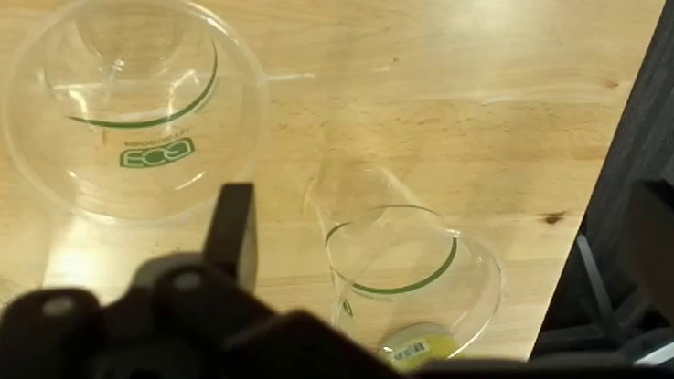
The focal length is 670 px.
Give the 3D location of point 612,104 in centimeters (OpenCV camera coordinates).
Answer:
(18.5, -5.7, 45.0)

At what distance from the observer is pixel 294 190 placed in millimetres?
413

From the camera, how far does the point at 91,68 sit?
339mm

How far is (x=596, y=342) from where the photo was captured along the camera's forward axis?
5.914 feet

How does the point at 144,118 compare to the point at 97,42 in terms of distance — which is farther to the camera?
the point at 144,118

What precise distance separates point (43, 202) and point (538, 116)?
0.30 meters

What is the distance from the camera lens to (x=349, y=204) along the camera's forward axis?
43.0 centimetres

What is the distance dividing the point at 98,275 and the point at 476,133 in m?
0.25

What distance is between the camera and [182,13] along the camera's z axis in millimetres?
338

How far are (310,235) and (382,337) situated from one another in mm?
117

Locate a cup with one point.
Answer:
(404, 279)

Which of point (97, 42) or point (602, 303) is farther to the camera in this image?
point (602, 303)

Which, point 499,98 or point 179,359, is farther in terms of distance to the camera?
point 499,98

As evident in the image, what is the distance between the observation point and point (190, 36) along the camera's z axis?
345mm

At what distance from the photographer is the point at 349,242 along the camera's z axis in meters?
0.45

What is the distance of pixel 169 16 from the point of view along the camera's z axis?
0.34 m

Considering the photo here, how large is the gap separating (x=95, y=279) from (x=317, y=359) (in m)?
0.35

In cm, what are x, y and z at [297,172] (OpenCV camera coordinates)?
(-2.4, -1.1, 40.7)
